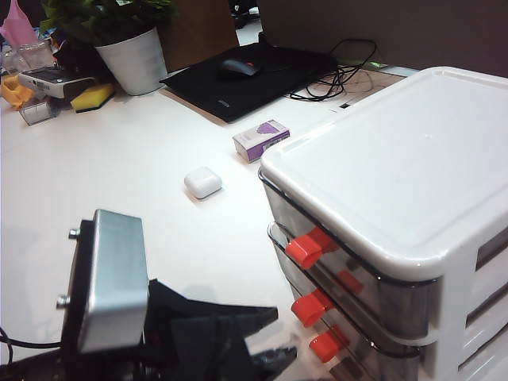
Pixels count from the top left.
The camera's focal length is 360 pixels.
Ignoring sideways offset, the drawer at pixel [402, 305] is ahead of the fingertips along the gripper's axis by 4.8 cm.
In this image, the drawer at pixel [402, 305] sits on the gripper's right.
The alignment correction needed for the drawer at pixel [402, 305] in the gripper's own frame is 7.1 cm to the right and 4.5 cm down.
